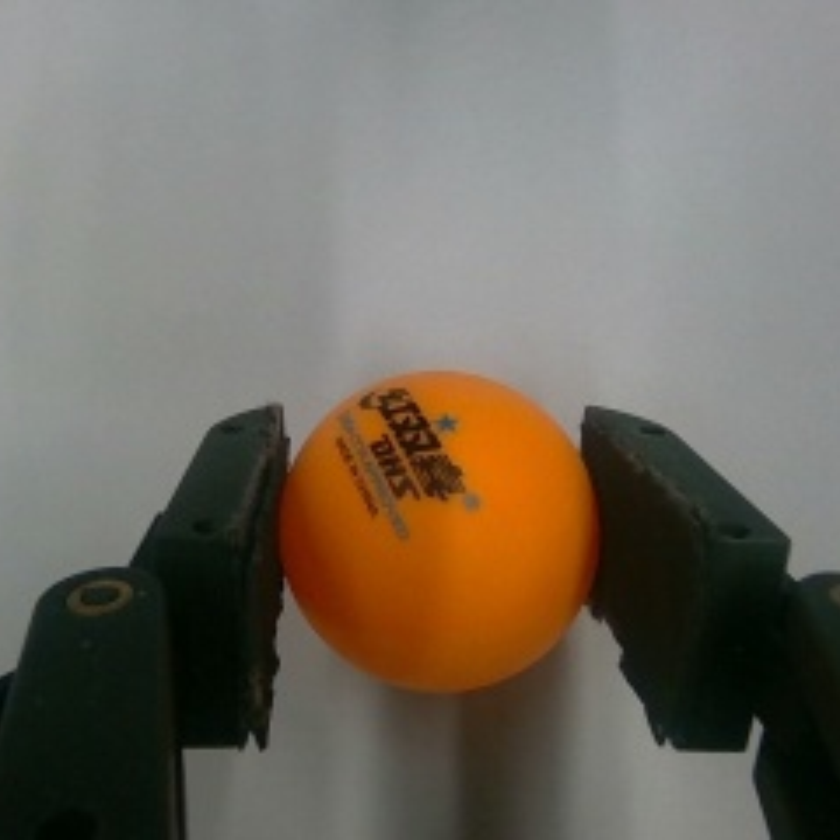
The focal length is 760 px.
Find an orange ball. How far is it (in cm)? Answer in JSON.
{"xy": [435, 502], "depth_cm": 7.1}
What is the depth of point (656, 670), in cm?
7.6
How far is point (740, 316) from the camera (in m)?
0.127
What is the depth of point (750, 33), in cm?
13.7
